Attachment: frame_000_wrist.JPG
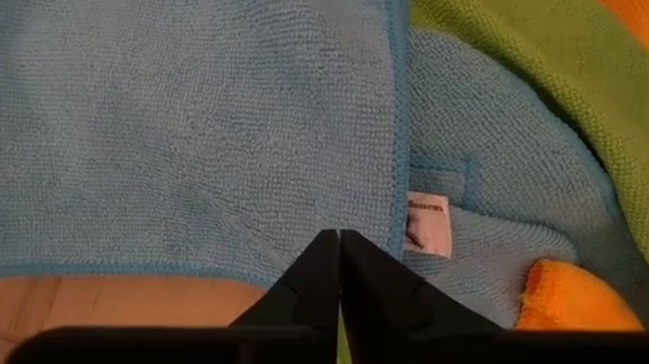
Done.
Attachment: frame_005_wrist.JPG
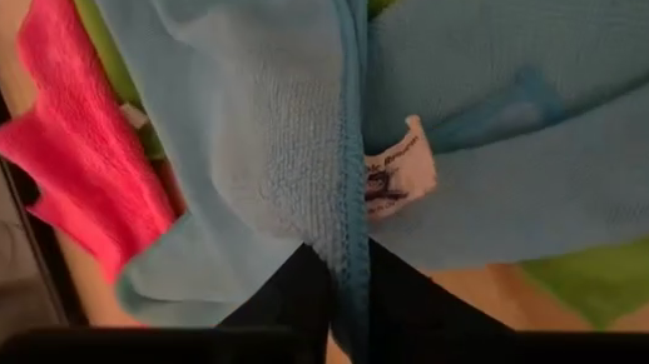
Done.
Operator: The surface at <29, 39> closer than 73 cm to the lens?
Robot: Yes
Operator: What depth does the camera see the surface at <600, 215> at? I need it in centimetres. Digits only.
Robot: 15.0
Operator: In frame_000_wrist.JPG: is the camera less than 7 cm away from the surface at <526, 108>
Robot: No
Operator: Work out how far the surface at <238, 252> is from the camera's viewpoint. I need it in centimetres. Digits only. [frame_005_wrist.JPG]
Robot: 24.5
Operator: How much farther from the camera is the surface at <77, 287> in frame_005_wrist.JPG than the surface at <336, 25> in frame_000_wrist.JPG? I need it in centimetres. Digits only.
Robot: 25.0
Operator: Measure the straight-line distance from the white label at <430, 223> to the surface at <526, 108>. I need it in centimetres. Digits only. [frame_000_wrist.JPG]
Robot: 5.9
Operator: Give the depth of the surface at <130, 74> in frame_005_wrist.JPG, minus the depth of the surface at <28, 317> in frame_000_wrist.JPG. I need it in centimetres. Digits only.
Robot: 7.9
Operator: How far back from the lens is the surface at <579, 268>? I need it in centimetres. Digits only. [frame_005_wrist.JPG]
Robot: 17.7
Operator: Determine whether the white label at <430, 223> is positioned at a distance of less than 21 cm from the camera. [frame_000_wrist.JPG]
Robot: Yes
